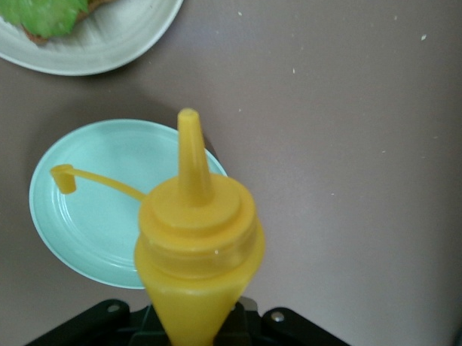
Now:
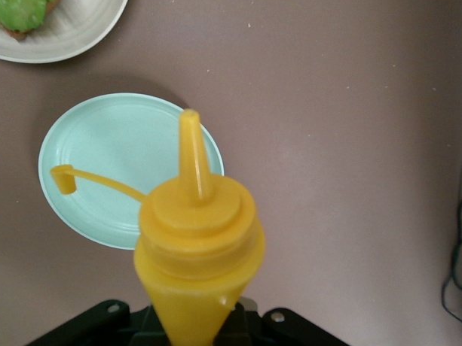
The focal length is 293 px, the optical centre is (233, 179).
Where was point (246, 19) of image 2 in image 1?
[291, 64]
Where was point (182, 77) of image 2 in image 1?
[210, 112]
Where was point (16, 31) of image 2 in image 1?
[38, 36]
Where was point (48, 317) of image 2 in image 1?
[6, 342]
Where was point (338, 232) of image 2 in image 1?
[342, 298]
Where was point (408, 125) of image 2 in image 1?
[439, 200]
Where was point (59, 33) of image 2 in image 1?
[85, 45]
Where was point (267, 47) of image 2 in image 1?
[308, 97]
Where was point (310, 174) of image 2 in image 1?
[325, 234]
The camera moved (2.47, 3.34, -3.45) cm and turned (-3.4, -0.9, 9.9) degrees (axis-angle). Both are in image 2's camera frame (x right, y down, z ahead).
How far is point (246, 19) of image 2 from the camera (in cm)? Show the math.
In image 1: (291, 64)
Lens distortion: small
Without the rotation = (291, 64) rotated by (3.4, 0.9, -9.9) degrees = (275, 34)
Shift in x = 275 − 246 = 29 px
Pixels from centre = 275 − 233 = 42 px
Depth = (focal length × move right − pixels from centre × move ahead) ÷ shift = (293 × 2.47 − 42 × (-3.45)) ÷ 29 = (723.71 − (-144.9)) ÷ 29 = 868.61 ÷ 29 = 30.0 cm
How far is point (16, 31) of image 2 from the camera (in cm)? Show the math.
In image 1: (38, 36)
Lens distortion: small
Without the rotation = (38, 36) rotated by (3.4, 0.9, -9.9) degrees = (16, 52)
Shift in y = 52 − 31 = 21 px
Pixels from centre = 52 − 179 = -127 px
Depth = (focal length × move down − pixels from centre × move ahead) ÷ shift = (293 × 3.34 − (-127) × (-3.45)) ÷ 21 = (978.62 − 438.15) ÷ 21 = 540.47 ÷ 21 = 25.7 cm
